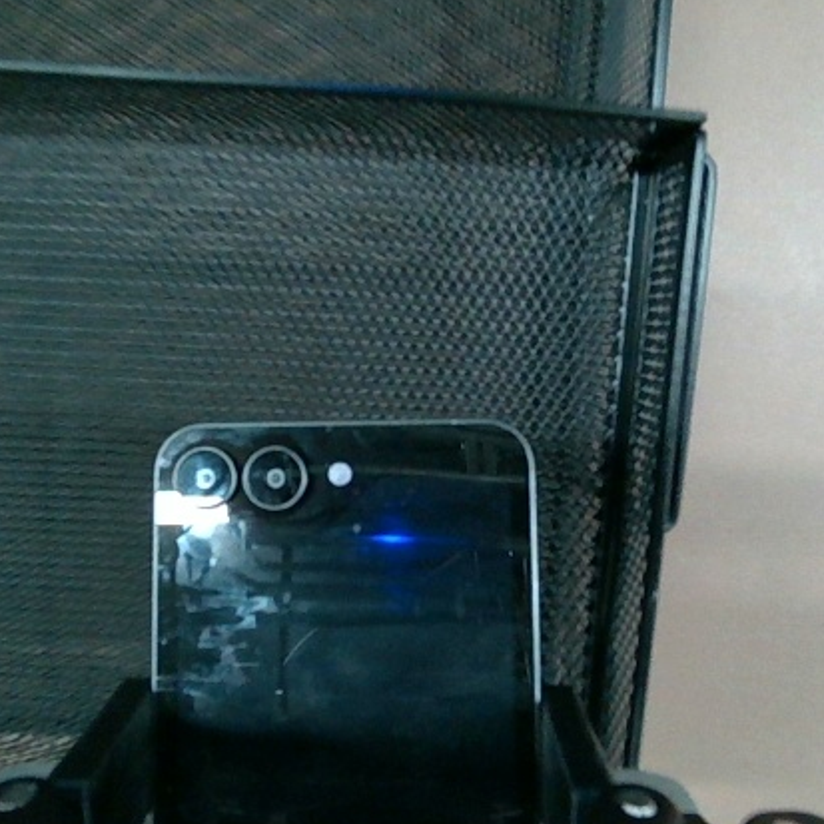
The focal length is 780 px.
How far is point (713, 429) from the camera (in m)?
0.318
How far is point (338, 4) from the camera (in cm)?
29.0
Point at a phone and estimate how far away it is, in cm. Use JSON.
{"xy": [346, 569], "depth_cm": 15.5}
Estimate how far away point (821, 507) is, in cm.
32.3
